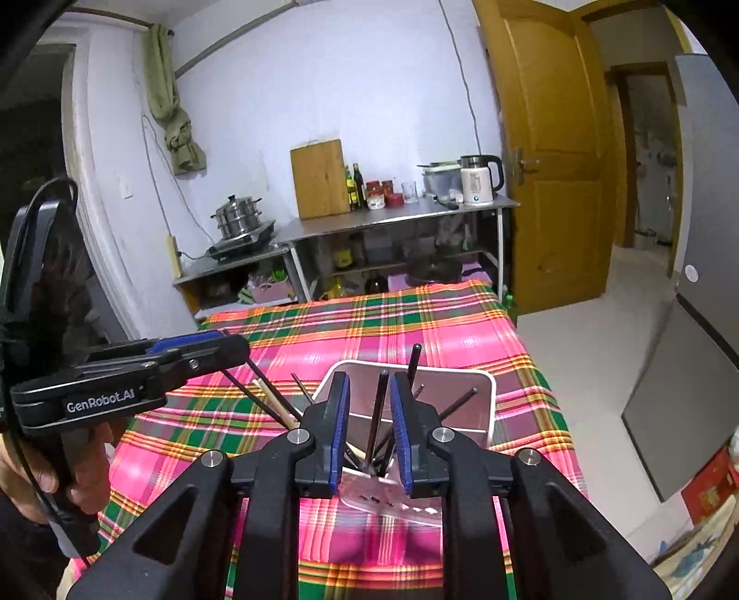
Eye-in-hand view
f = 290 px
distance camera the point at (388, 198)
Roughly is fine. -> about 147 centimeters
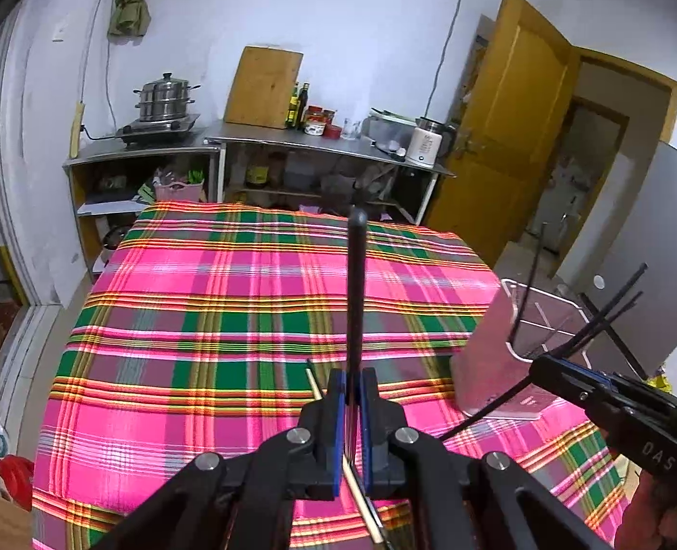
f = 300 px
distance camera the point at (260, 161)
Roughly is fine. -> about 141 centimeters
